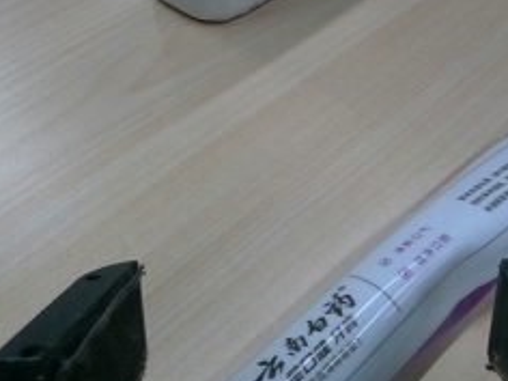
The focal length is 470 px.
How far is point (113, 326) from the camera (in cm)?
8.1
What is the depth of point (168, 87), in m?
0.21
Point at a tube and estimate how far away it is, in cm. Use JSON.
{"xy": [386, 317], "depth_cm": 11.9}
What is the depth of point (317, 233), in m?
0.17
